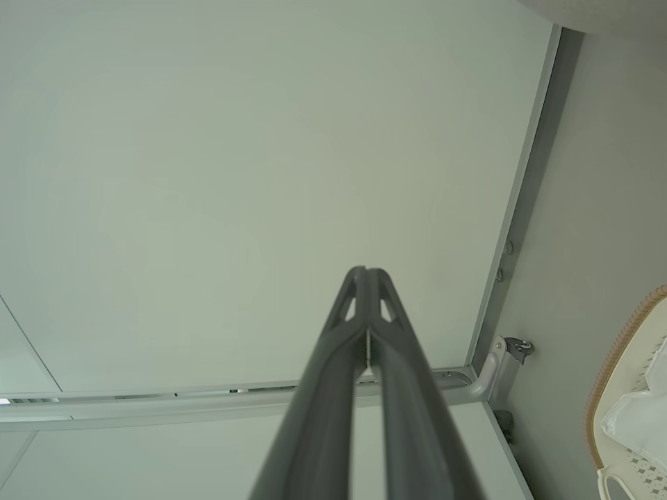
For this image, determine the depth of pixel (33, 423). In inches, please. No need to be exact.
34 inches
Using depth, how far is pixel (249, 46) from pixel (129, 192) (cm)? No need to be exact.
36 centimetres
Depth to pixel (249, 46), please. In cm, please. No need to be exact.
57 centimetres
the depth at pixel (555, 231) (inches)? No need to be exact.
27 inches
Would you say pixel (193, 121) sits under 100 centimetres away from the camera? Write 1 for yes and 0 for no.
1
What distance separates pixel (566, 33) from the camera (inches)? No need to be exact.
25 inches
